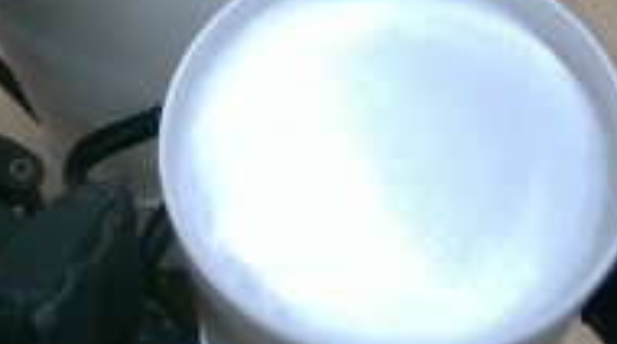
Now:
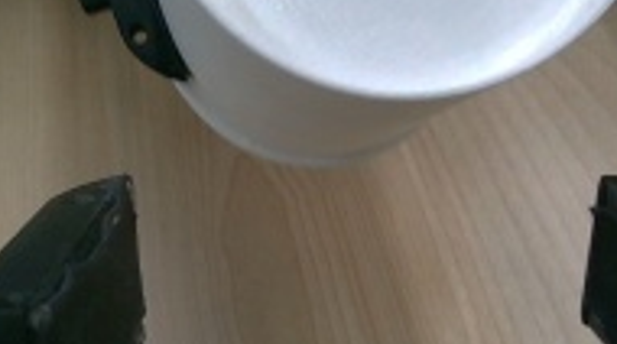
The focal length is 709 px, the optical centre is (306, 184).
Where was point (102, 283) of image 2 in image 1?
on the gripper
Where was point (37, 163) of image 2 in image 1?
out of view
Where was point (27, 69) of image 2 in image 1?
out of view
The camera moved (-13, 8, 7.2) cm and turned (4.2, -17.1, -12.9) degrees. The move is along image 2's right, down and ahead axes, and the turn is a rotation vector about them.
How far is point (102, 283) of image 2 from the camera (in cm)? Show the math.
Match in image 1: it moves with the camera, so can't triangulate
Estimated depth ~ 8.1 cm
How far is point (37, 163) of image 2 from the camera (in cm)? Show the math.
Match in image 1: out of view, so can't triangulate
Estimated depth ~ 26.1 cm
